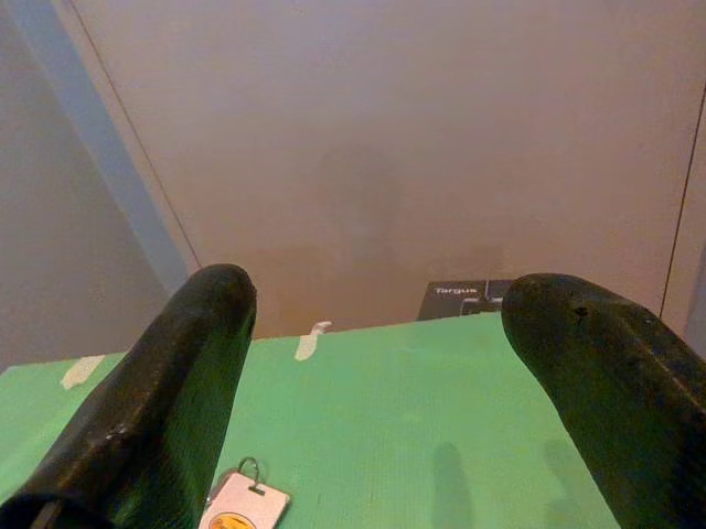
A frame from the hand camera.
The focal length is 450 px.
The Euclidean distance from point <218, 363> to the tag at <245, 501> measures 25.9 centimeters.
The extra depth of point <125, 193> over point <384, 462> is 60.6 centimeters.
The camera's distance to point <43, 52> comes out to 78.1 centimeters.
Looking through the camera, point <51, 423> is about 41.0 centimeters away.
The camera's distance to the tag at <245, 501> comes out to 29.0 centimeters.
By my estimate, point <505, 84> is 60.8 centimeters from the camera.
